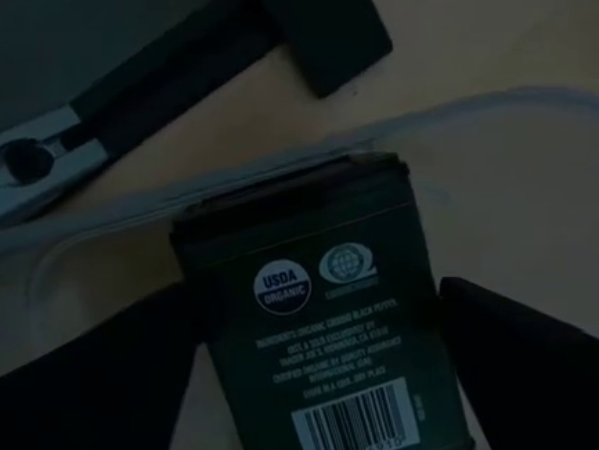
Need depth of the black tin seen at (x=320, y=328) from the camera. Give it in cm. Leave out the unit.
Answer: 9.8
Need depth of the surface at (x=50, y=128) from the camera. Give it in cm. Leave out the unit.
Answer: 10.3
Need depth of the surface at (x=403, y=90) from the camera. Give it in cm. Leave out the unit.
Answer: 12.6
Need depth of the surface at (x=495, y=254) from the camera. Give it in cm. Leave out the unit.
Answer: 14.0
